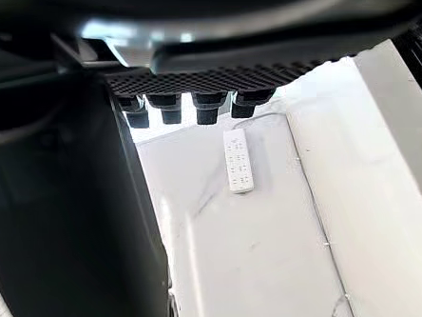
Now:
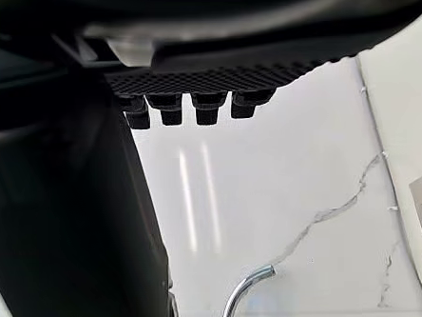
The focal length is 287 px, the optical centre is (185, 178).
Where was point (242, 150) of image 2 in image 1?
[243, 279]
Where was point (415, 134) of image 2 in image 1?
[364, 298]
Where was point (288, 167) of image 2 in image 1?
[279, 297]
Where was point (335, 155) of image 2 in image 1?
[313, 291]
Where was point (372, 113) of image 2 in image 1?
[336, 260]
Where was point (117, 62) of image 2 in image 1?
on the gripper
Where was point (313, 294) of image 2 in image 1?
out of view
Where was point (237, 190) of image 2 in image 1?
[239, 314]
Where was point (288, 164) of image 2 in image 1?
[279, 295]
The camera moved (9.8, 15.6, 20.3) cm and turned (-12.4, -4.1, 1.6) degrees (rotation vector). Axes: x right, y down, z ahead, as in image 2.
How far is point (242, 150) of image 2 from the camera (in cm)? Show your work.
Same point in image 1: (243, 279)
Lens distortion: small
Without the rotation = (243, 279) rotated by (12.4, 4.1, -1.6) degrees = (263, 212)
Shift in y = 212 - 150 = 62 px
Pixels from centre = 212 - 178 = 34 px
Depth = (focal length × move down - pixels from centre × move ahead) / shift = (287 × 15.6 - 34 × 20.3) / 62 = (4477.2 - 690.2) / 62 = 3787 / 62 = 61.1 cm
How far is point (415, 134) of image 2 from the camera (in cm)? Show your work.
Same point in image 1: (364, 298)
Lens distortion: small
Without the rotation = (364, 298) rotated by (12.4, 4.1, -1.6) degrees = (384, 229)
Shift in y = 229 - 134 = 95 px
Pixels from centre = 229 - 178 = 51 px
Depth = (focal length × move down - pixels from centre × move ahead) / shift = (287 × 15.6 - 51 × 20.3) / 95 = (4477.2 - 1035.3) / 95 = 3441.9 / 95 = 36.2 cm
